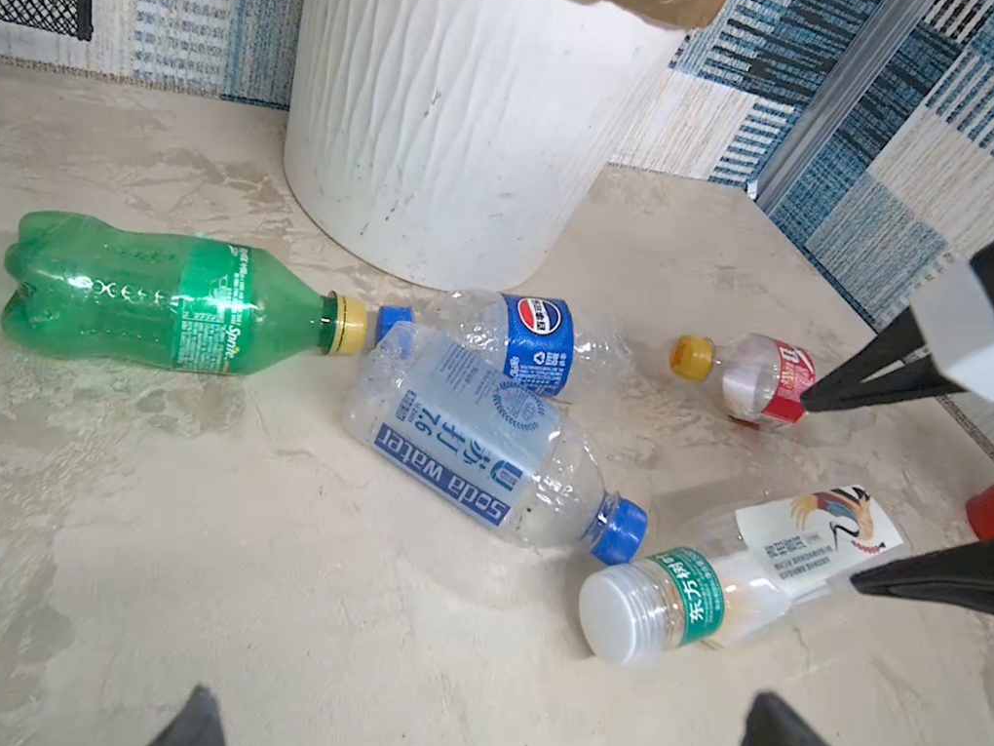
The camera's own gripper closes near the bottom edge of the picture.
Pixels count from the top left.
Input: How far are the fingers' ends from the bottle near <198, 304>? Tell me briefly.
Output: The bottle near <198, 304> is 0.252 metres away.
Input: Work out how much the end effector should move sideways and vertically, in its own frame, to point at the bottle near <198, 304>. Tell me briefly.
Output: It's 0.126 metres to the left and 0.030 metres down.
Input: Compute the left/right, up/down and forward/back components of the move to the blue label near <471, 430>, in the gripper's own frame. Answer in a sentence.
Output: Move 0.003 metres to the left, 0.085 metres down and 0.202 metres forward.
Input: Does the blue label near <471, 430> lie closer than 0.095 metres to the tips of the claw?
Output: no
